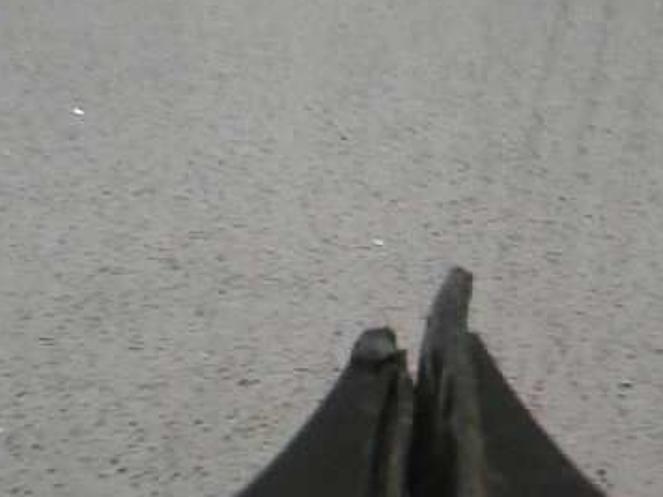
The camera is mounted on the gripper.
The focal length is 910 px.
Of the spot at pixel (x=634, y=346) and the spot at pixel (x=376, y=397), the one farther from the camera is the spot at pixel (x=634, y=346).
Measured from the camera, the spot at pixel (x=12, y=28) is 63 cm away.
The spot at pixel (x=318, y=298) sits 38 cm from the camera.
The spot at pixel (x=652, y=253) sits 38 cm from the camera.
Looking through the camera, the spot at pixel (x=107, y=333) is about 37 cm away.
